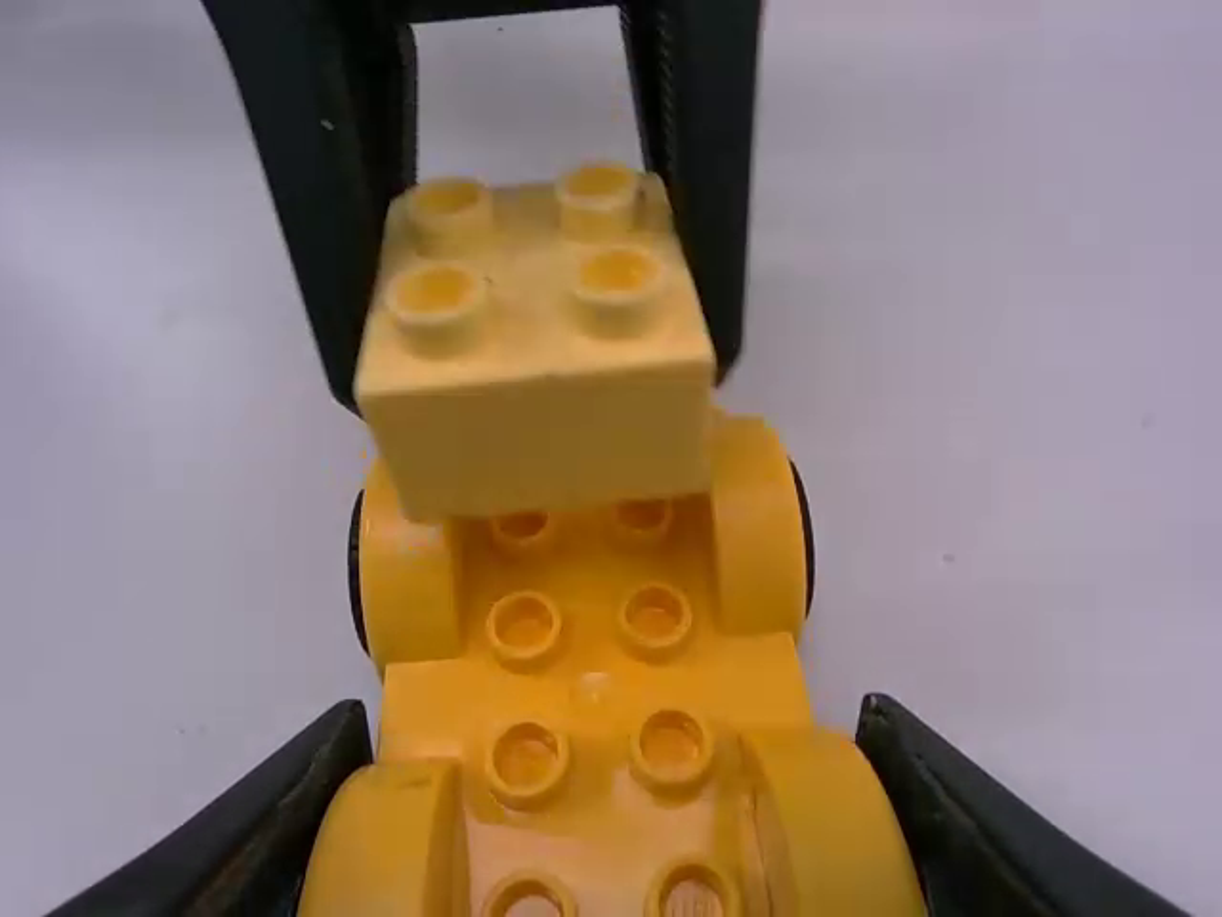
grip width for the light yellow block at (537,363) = 3 centimeters.
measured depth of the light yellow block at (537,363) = 7 centimeters.
